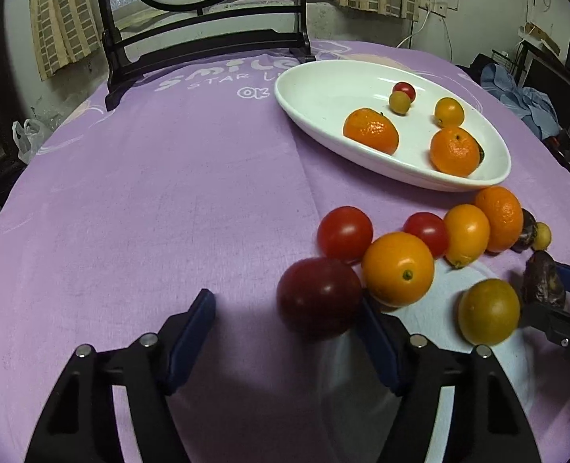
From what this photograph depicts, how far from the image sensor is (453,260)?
12.2 cm

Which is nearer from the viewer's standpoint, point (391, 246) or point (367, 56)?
point (391, 246)

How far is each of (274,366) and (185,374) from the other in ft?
0.148

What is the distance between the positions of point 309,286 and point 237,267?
5.2 centimetres

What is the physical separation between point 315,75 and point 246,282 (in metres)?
0.256

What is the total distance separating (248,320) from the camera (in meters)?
0.115

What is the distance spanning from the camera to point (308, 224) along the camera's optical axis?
14.8cm

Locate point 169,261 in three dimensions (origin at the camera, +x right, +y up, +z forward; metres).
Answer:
(-0.068, -0.018, 0.132)

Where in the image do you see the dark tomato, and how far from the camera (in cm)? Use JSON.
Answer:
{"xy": [318, 297], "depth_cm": 9.2}

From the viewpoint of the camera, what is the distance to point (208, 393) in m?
0.093

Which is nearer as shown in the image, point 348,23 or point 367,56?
point 367,56

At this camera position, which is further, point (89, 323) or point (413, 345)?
point (89, 323)

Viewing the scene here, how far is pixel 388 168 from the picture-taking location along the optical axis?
141 mm

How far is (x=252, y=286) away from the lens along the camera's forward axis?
126 mm

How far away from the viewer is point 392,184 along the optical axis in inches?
6.65

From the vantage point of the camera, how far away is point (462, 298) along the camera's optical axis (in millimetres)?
106

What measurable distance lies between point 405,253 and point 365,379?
6.3 centimetres

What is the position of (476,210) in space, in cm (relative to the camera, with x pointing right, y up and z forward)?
(11.9, 1.3, 11.7)
